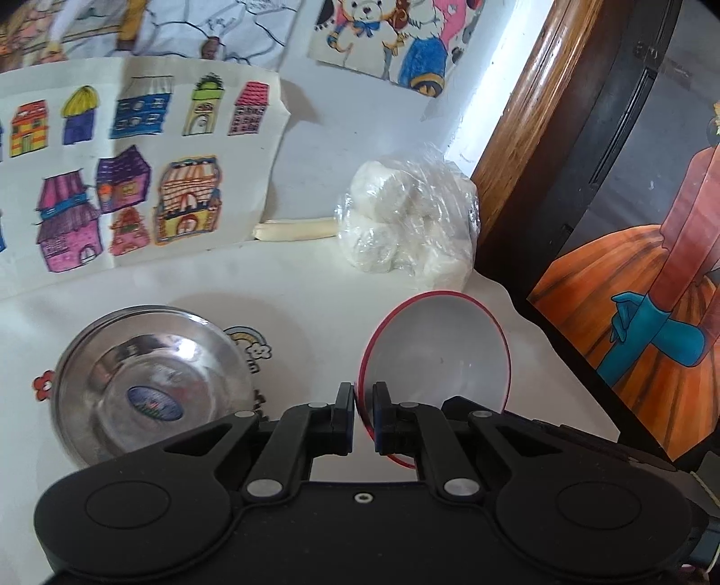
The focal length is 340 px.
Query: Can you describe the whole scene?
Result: A black gripper reaches over a white surface, with a dish tilted up on its edge by the jaws and a shiny metal container to the left. Behind them are a clear plastic bag of white rounded items and a sheet of colourful house drawings. A large painted picture with orange and teal areas is on the right.
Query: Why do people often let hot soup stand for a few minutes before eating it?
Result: It lets the soup cool so that it doesn't burn the mouth.
Query: Work out how far the spot at x=348, y=39 is from the camera's viewpoint. In cm, please. Round it. Just the number.
Result: 29
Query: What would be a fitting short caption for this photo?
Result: Gripper at work beside colourful drawings
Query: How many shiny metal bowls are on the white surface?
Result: Just one
Query: Work out how far the red-rimmed plate @ x=434, y=356 is from the camera's viewpoint. In cm, please. Round it. Just the number.
Result: 18
Query: In terms of distance to the camera, which is greater: the spot at x=393, y=353 or the white table @ x=306, y=287?
Result: white table @ x=306, y=287
Query: Depth to the spot at x=403, y=220, please. In cm, please. Round it. Just the number.
Result: 41
